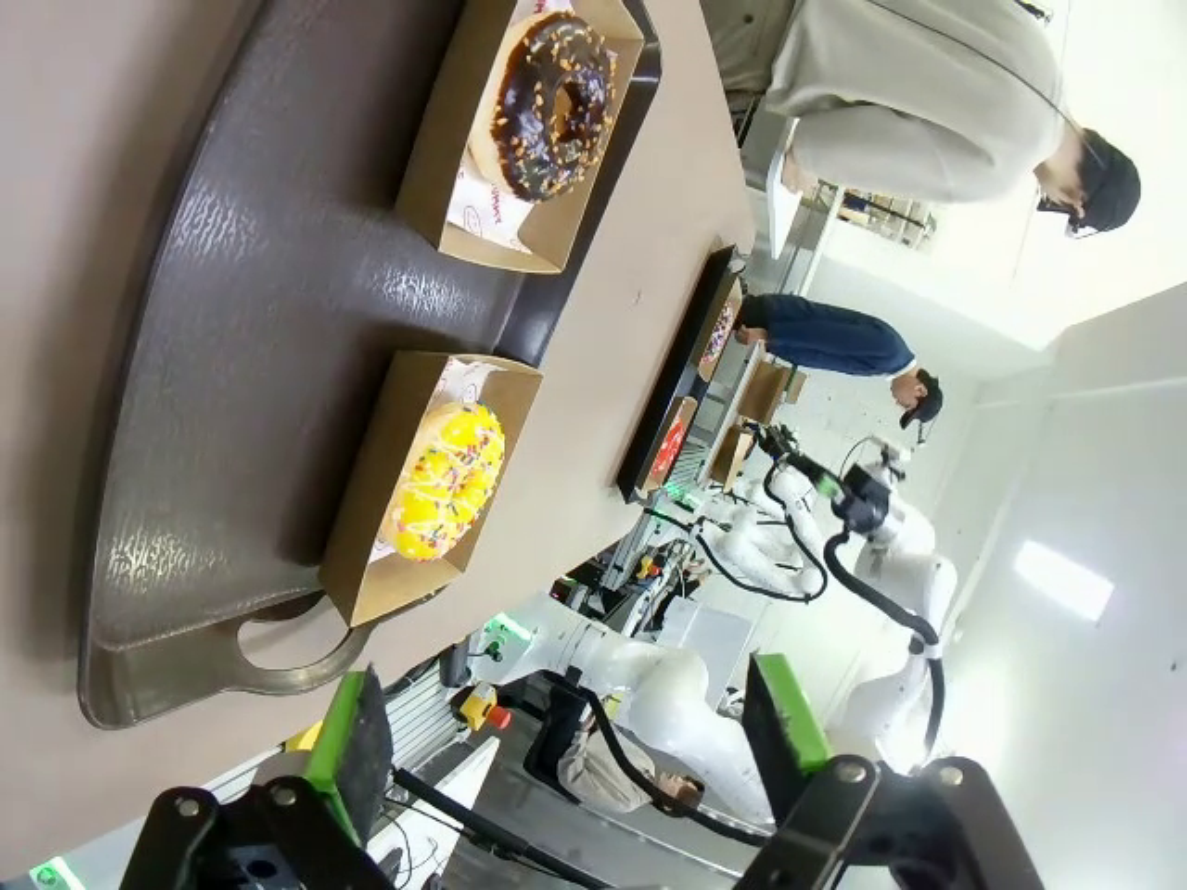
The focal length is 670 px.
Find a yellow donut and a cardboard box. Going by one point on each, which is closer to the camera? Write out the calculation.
Yellow donut: at (447, 483), depth ≈ 36.0 cm
Cardboard box: at (353, 583), depth ≈ 31.2 cm
Depths: 31.2 < 36.0
Closer to the camera: cardboard box
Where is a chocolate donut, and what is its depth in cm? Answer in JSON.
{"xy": [542, 125], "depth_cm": 27.9}
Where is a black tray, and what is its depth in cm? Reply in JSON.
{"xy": [286, 288], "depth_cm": 23.5}
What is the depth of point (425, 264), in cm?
31.2
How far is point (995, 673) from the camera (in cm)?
298.7
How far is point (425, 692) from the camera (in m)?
1.02
